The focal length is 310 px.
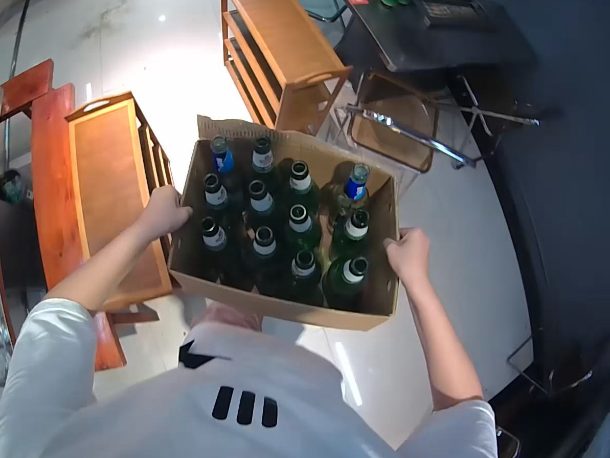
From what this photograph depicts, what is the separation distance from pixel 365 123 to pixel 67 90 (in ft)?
5.081

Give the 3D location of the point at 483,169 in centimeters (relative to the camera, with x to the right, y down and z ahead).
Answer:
(119.2, -37.1, 181.6)

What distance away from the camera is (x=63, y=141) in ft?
3.075

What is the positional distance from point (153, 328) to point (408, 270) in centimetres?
130.7

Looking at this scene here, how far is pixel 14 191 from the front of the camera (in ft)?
3.366

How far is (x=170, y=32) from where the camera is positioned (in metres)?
1.518

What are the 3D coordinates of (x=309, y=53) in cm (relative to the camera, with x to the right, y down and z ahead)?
(2.9, -60.6, 96.8)

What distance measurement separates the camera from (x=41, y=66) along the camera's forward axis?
0.954 meters

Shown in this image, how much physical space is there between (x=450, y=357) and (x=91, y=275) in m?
0.478

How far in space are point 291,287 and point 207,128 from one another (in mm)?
357

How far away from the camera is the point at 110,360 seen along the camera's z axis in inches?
34.18

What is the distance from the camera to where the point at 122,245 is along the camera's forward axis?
351mm

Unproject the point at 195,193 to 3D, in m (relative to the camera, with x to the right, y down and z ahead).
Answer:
(-0.192, -0.062, 0.528)

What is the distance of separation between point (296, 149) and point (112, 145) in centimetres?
68.6

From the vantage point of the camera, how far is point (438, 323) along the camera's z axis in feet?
1.286

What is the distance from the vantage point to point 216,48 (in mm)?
1552

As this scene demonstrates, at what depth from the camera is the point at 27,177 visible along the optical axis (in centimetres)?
105.4

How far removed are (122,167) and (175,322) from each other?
0.796 metres
